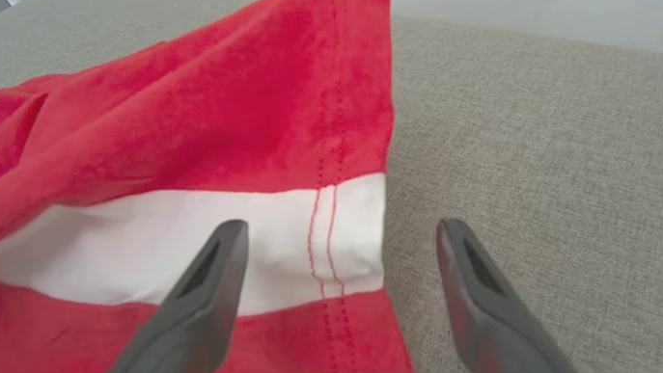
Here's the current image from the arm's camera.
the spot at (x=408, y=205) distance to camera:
191 millimetres
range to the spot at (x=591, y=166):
190 millimetres
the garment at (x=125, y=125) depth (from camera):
134 millimetres
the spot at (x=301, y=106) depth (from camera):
131 millimetres
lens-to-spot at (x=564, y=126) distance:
209 millimetres
